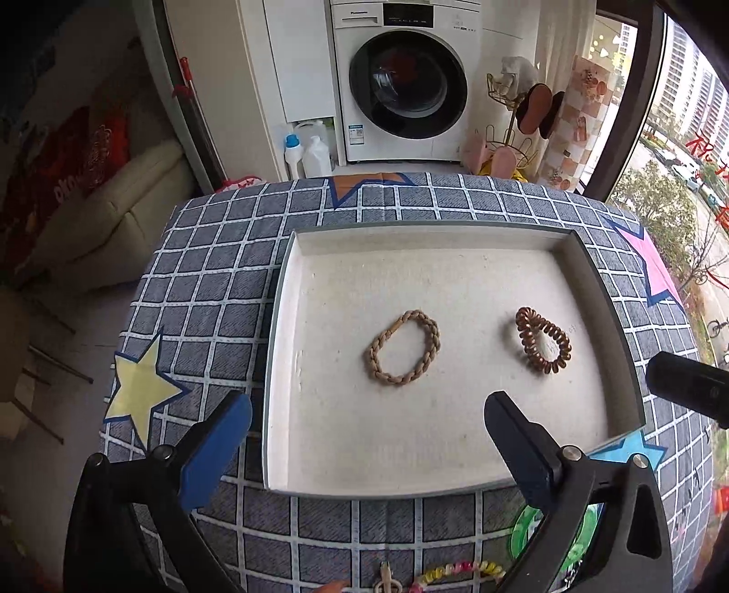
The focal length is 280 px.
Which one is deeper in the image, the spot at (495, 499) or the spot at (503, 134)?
The spot at (503, 134)
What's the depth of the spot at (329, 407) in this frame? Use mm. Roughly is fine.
About 191 millimeters
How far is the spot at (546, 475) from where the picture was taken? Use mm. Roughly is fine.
About 57 millimeters
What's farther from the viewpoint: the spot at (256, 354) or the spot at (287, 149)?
The spot at (287, 149)
